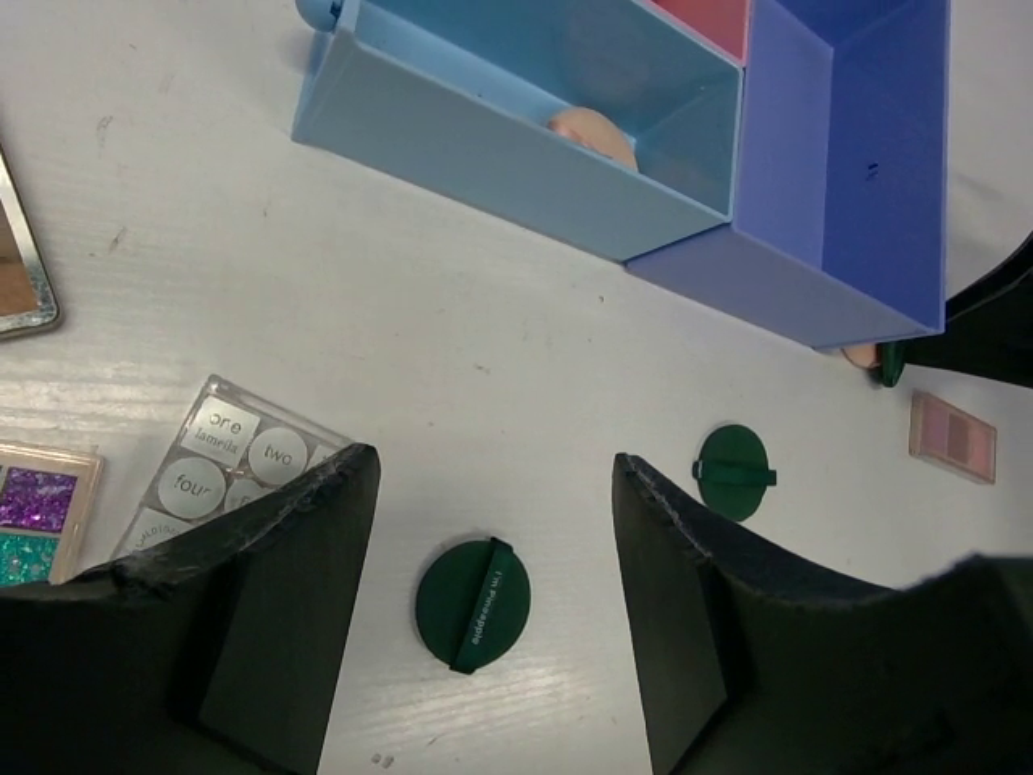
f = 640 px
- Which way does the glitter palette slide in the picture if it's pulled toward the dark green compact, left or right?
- right
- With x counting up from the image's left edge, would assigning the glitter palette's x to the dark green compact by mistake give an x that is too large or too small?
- too small
